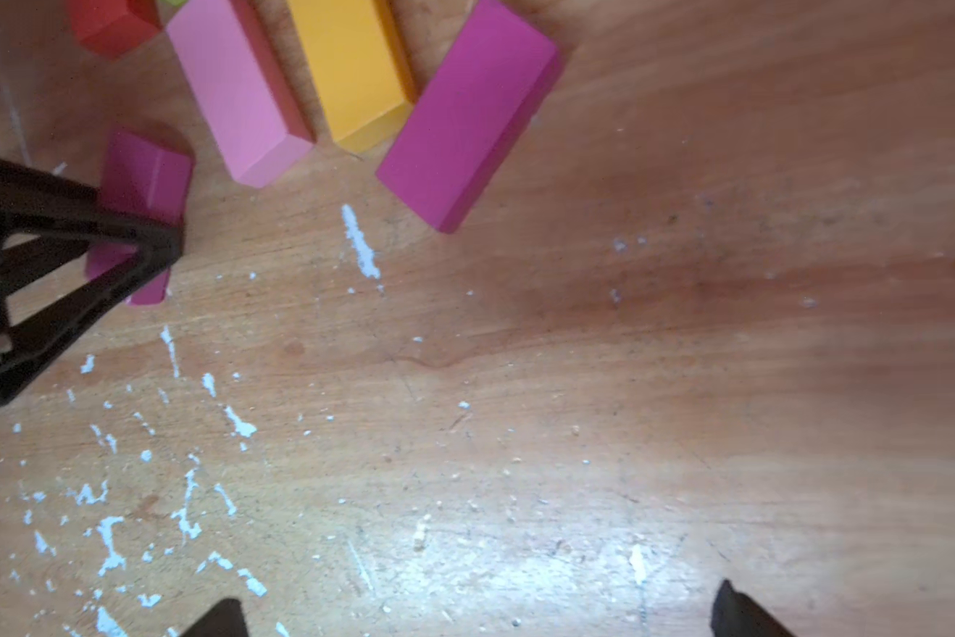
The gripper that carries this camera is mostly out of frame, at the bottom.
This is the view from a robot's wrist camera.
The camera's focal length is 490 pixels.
* **jaw alignment to the red rectangular block located at (112,9):** 144 millimetres left; 112 millimetres up.
* **the pink rectangular block located at (146,175) lateral side relative to the gripper:** Left.
* **Hand cam up/down from the gripper's centerline for the pink rectangular block located at (146,175):** Up.
